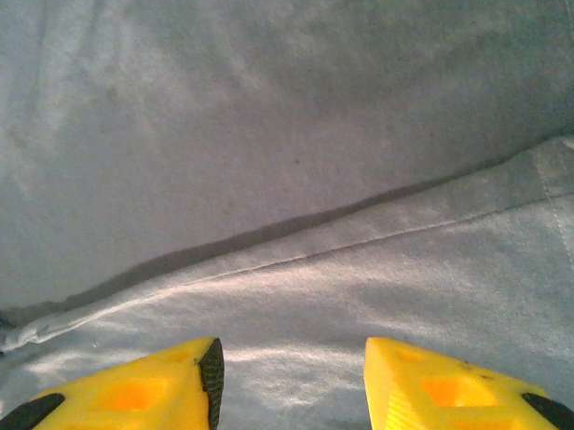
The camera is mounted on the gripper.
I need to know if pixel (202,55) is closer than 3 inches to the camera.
Nope.

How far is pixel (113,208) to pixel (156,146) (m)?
Around 0.06 metres.

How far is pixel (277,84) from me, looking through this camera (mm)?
Around 147 millimetres.

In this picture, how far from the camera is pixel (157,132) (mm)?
Around 183 millimetres.

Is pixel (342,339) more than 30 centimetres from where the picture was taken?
Nope.

